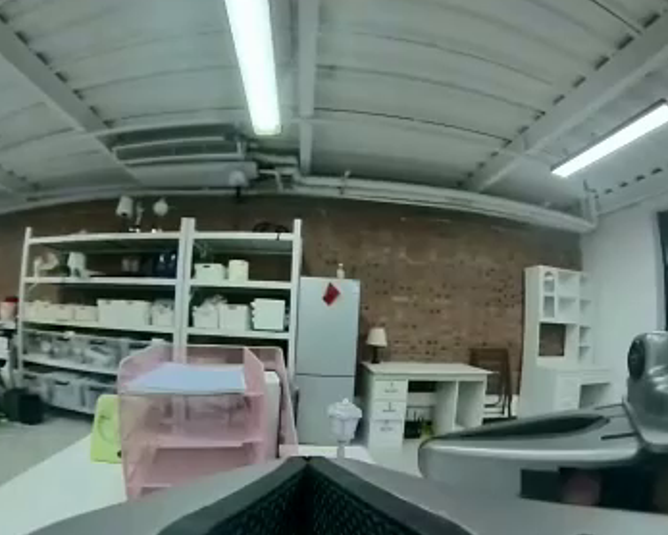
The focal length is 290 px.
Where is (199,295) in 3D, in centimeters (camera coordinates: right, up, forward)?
(-130.0, -24.8, 261.8)

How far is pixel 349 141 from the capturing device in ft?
9.322

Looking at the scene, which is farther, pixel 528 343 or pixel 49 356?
pixel 528 343

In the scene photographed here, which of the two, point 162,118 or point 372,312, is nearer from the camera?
point 162,118

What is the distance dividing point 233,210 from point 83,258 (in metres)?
1.679

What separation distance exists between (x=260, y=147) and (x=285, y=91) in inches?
33.13

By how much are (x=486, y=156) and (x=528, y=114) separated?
2.475ft

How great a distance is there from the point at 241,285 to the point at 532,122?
9.552 feet

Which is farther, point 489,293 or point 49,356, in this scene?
point 489,293

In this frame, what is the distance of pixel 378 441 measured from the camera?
2351 mm

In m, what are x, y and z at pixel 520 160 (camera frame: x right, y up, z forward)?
(1.781, 1.058, 2.551)

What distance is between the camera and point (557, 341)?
124.50 inches

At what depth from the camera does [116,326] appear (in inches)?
86.30

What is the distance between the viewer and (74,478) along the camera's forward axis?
1.216 ft

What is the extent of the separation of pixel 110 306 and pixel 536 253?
4.829 meters

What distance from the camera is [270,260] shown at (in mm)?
3048

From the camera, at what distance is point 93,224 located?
2956 mm

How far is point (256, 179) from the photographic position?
10.191ft

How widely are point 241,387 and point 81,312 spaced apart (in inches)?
112.69

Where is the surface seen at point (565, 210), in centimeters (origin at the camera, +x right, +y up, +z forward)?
(328.3, 89.7, 365.2)

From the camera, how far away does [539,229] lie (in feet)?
11.456
